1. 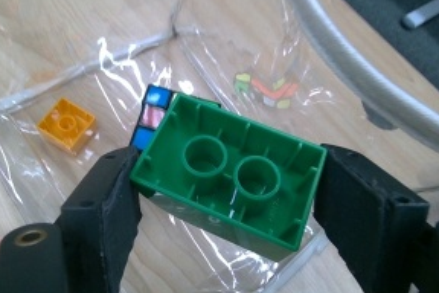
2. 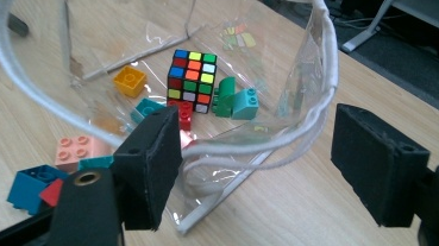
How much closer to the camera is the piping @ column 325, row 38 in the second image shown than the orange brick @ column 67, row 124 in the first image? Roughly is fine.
3 inches
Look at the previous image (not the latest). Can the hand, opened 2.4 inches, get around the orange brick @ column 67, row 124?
yes
